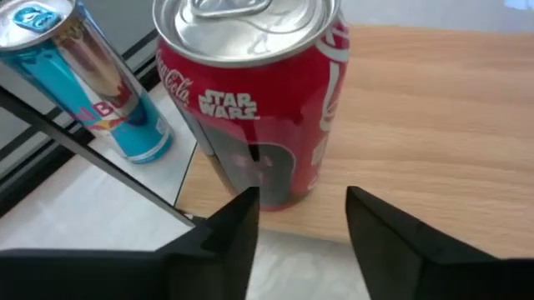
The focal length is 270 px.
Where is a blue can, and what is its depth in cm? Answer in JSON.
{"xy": [109, 92], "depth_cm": 17.6}
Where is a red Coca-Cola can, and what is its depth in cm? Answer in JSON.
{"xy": [250, 109], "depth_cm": 7.9}
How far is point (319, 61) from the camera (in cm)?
7.6
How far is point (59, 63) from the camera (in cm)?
14.8
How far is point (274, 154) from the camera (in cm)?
10.2
